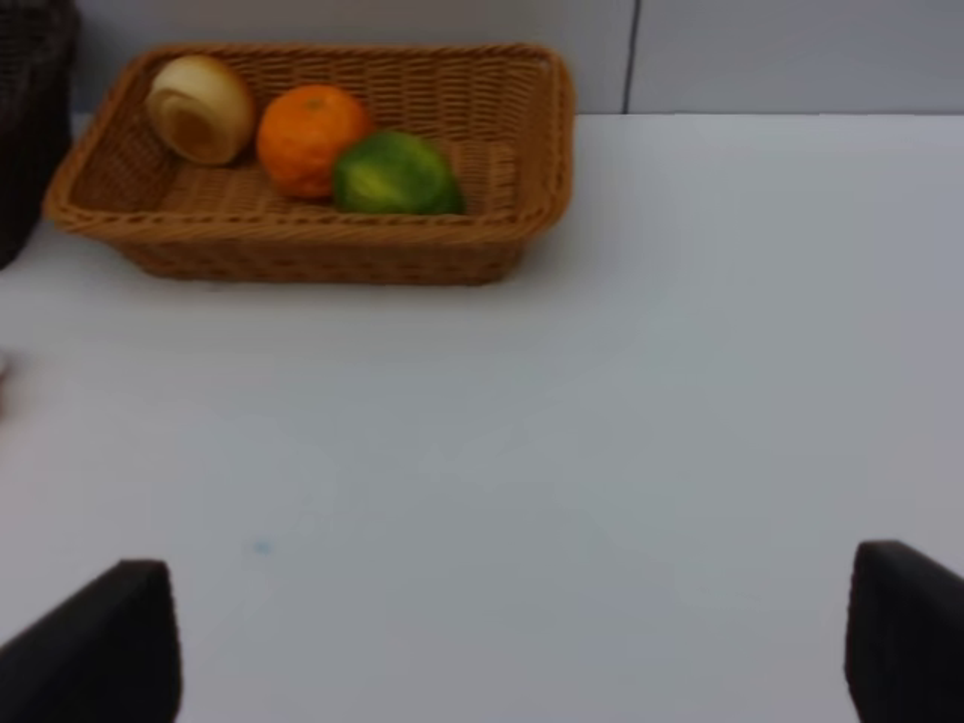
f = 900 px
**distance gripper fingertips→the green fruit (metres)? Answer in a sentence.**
The fingertips are 0.418 m from the green fruit.

